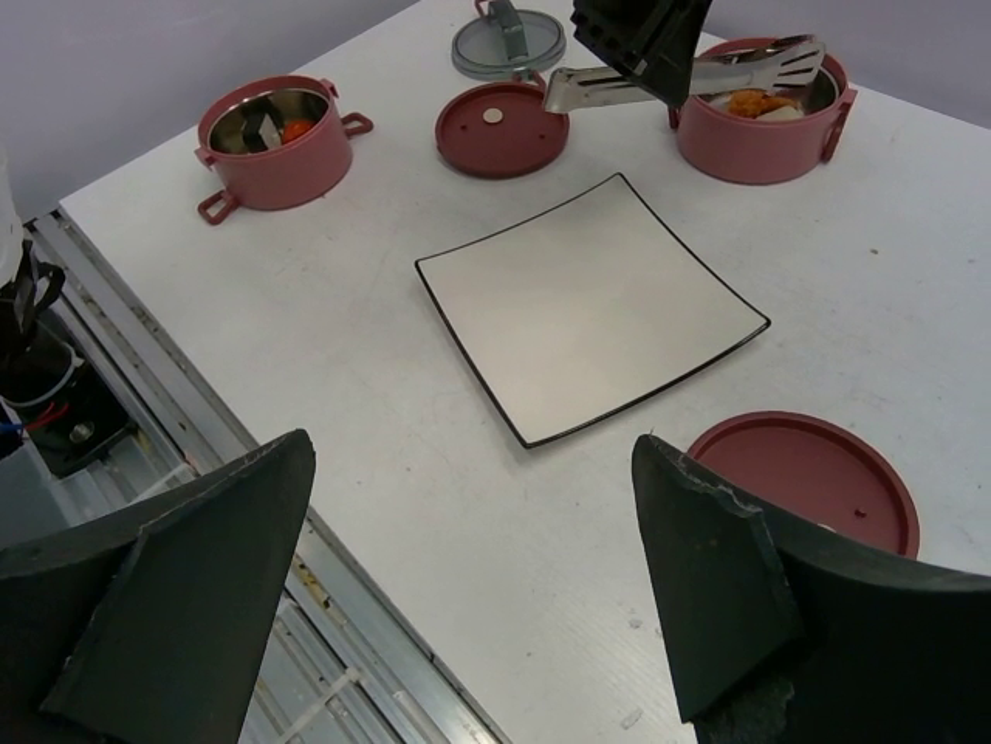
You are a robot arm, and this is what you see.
width across the square plate seen at (579, 310) (cm):
21.7
more distant: the red disc lid seen at (796, 461) or the dusty-red lunch box bowl seen at (734, 148):
dusty-red lunch box bowl
